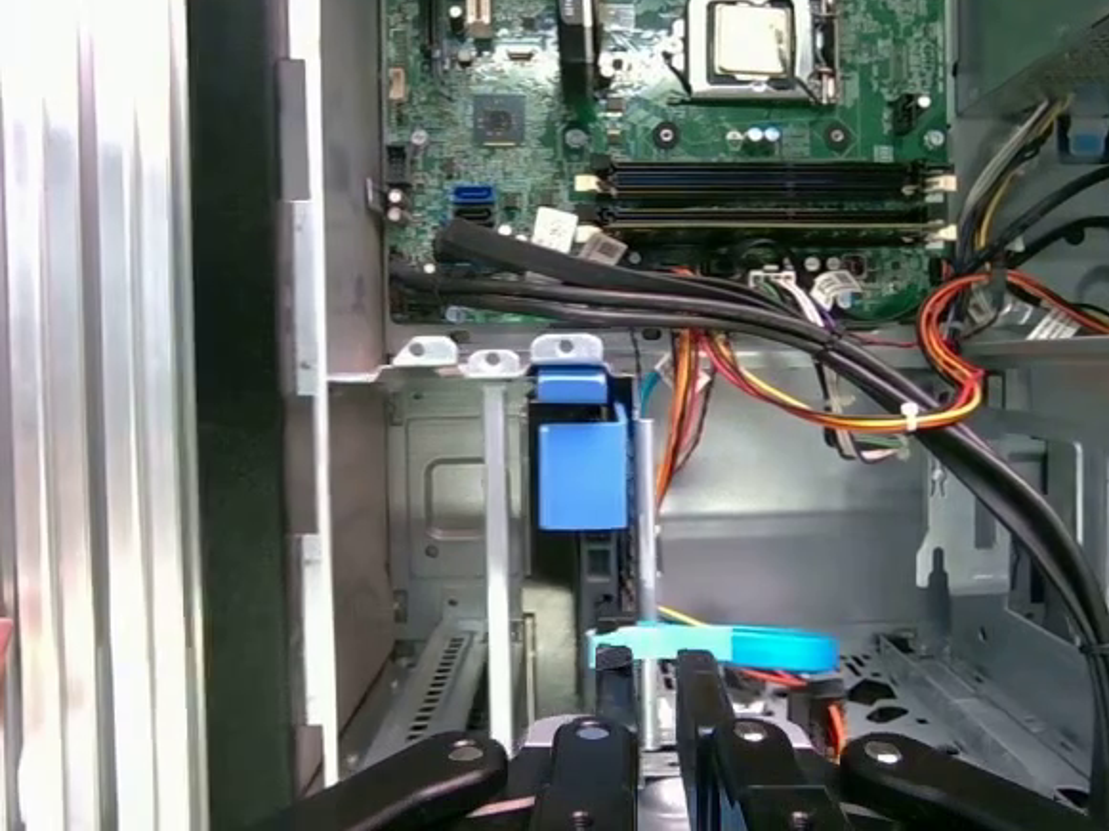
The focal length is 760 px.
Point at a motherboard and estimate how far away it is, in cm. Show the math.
Location: (707, 94)
Endpoints: (386, 118), (945, 118)
Span in the image = 945 − 386 = 559 px
Real span ≈ 24.5 cm
Depth = focal length × real span / span in the image = 760 × 24.5 / 559 = 33.3 cm
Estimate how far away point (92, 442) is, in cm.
33.6
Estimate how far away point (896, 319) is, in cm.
33.1
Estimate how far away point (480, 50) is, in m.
0.32
